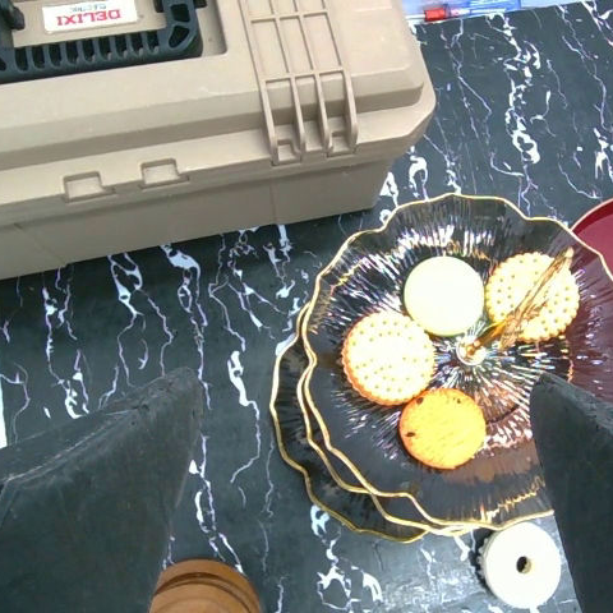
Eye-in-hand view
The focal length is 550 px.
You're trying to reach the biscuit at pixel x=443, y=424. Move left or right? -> Going by the photo, right.
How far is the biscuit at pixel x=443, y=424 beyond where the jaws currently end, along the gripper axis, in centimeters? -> 5.2 cm more.
